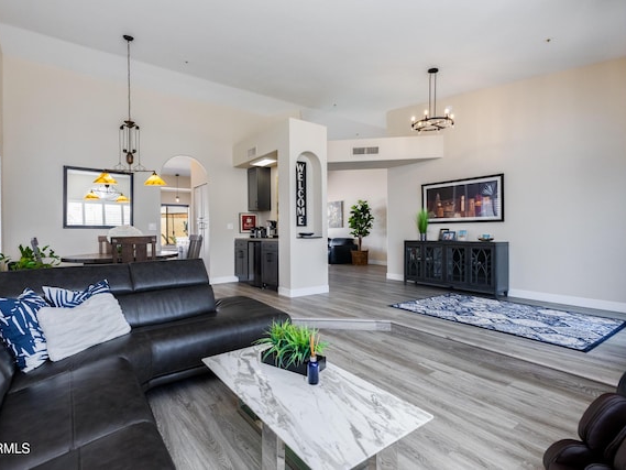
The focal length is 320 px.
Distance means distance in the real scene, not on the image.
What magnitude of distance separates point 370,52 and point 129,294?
4375mm

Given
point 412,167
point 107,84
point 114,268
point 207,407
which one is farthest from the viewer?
point 412,167

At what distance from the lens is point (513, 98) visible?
5.25 meters

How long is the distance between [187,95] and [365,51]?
3341 millimetres

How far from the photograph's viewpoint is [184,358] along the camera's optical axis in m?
2.18

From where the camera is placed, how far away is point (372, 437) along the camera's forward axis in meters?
1.18

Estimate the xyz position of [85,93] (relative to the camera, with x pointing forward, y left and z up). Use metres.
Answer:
(4.95, 3.61, 2.25)

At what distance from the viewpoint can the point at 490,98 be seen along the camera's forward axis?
18.0 ft

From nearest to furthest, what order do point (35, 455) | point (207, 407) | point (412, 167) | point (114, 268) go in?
1. point (35, 455)
2. point (207, 407)
3. point (114, 268)
4. point (412, 167)

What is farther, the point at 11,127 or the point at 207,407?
the point at 11,127

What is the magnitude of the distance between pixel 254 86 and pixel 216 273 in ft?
11.9

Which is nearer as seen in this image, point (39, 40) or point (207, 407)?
point (207, 407)

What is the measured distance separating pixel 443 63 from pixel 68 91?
5743mm

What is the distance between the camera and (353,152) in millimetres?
6053

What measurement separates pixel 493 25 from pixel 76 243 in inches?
259

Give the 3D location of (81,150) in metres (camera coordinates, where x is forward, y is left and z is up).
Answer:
(4.95, 3.66, 1.34)

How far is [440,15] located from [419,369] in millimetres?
3874

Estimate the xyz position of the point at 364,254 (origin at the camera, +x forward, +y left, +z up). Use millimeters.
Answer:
(9550, -1514, -588)

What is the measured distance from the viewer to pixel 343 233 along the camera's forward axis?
34.5ft

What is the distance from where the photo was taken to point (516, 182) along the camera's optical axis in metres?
5.18

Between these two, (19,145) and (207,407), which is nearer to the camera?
(207,407)

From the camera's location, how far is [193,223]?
833 centimetres

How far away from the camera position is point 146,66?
5037 mm
